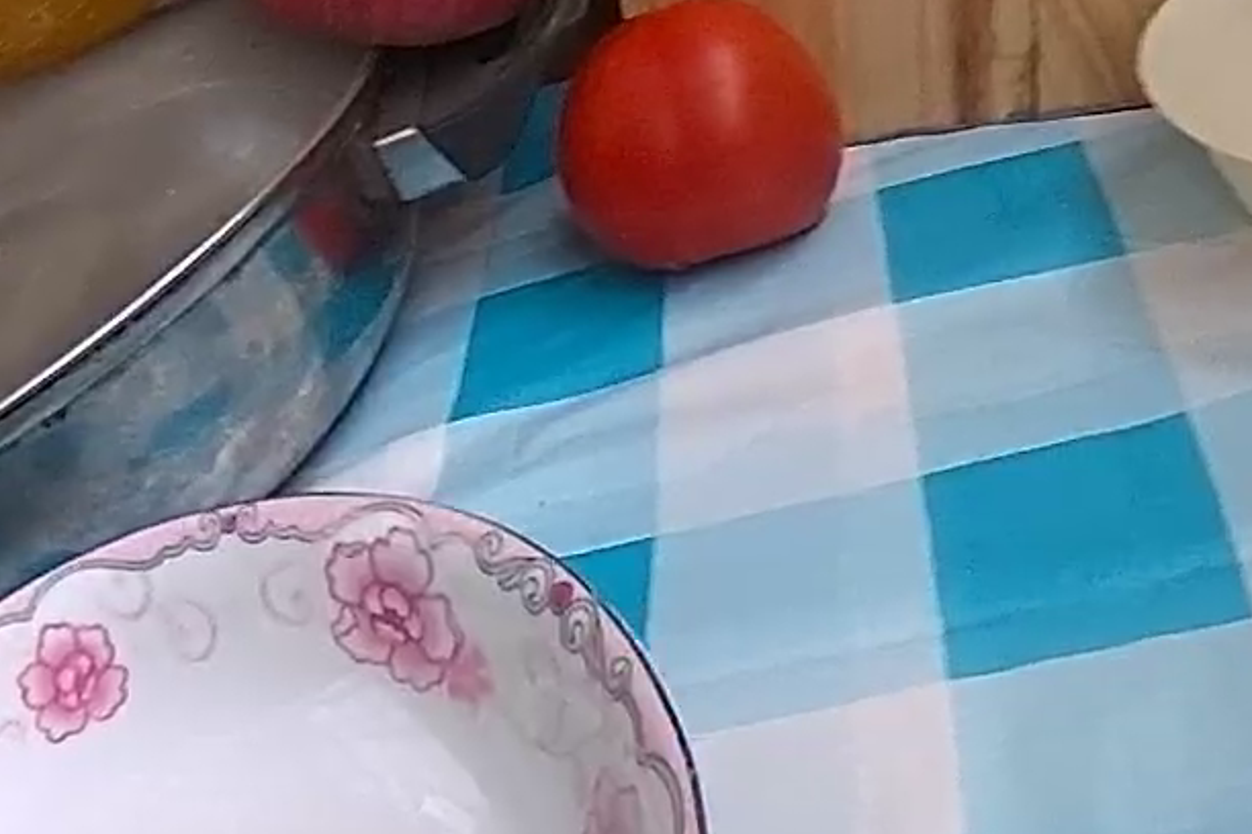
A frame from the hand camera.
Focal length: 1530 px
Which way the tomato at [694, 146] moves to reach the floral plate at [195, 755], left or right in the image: left.
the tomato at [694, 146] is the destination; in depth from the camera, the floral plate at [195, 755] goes farther
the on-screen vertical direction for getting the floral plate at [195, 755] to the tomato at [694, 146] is up
